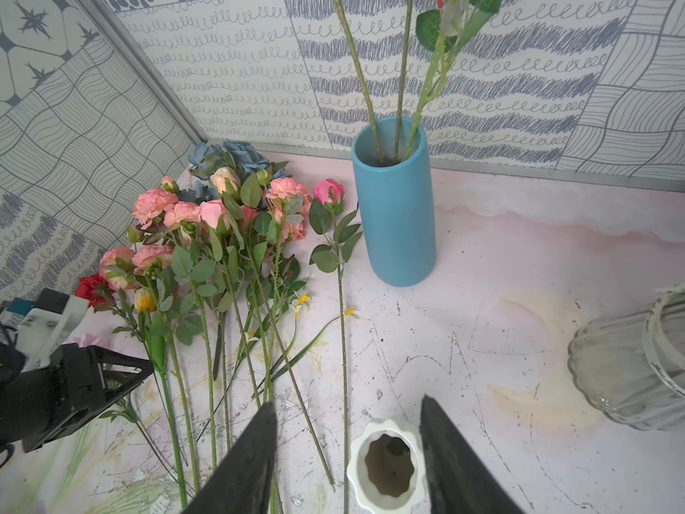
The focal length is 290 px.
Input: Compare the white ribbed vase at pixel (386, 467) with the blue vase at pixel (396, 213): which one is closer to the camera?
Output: the white ribbed vase
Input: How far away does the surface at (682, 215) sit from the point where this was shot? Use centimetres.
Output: around 37.7 centimetres
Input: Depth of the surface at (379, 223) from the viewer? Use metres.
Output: around 0.312 metres
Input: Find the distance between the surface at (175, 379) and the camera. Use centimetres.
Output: around 45.3 centimetres
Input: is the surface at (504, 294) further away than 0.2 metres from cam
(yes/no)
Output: yes
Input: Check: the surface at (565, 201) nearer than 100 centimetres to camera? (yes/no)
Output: yes
